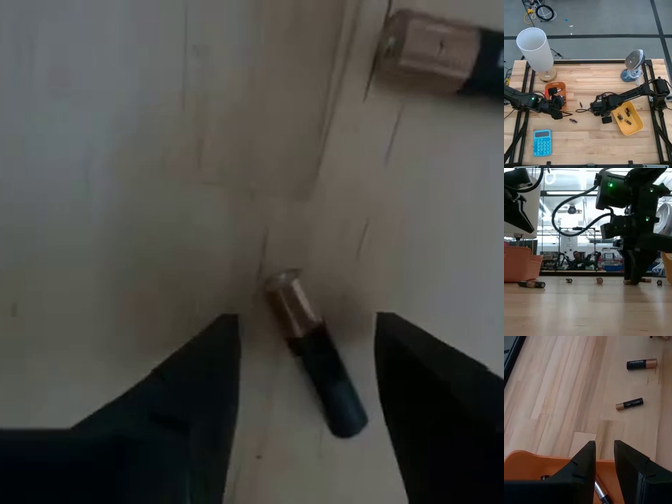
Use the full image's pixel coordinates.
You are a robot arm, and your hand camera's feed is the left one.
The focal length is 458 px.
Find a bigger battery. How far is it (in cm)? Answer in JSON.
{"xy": [496, 63], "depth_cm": 9.2}
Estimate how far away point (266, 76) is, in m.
0.099
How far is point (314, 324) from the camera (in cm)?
11.0
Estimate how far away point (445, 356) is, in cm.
7.9
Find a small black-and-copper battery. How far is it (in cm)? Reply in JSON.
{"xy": [312, 354], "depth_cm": 10.9}
